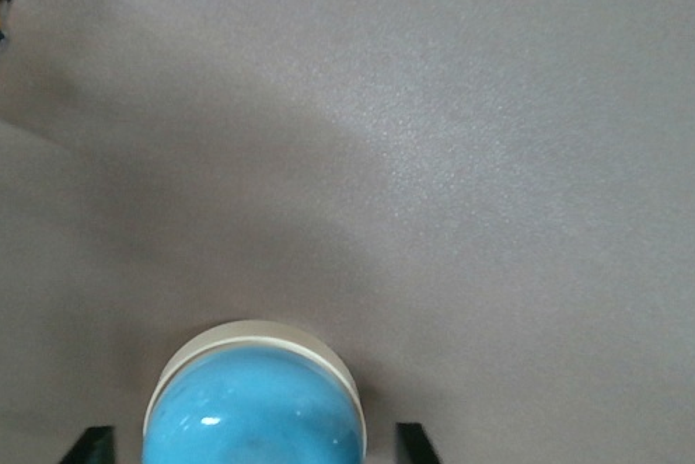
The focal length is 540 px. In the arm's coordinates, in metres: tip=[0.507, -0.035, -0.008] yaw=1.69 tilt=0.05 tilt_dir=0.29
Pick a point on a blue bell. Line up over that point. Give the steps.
Blue bell: pixel (255, 454)
Going straight down, the gripper lands at: (254, 440)
Error right in the picture ≈ 0.002 m
Error up in the picture ≈ 0.017 m, ignoring height (the point only appears below the landing spot because of the viewpoint)
Picture right, in the arm's axes = (cos(yaw), sin(yaw)) = (cos(1.69), sin(1.69)) = (-0.119, 0.993)
Picture up, in the arm's axes = (-sin(yaw), cos(yaw)) = (-0.993, -0.119)
Move = error right * picture right + error up * picture up = 0.002 * (-0.119, 0.993) + 0.017 * (-0.993, -0.119) = (-0.017, 0.000) m
New position = tip + move = (0.507, -0.035) + (-0.017, 0.000) = (0.490, -0.035) m
Length of the move = sqrt((-0.017)^2 + 0.000^2) = 0.017 m
Already lined up (within 0.02 m)? 0.017 < 0.02, so yes
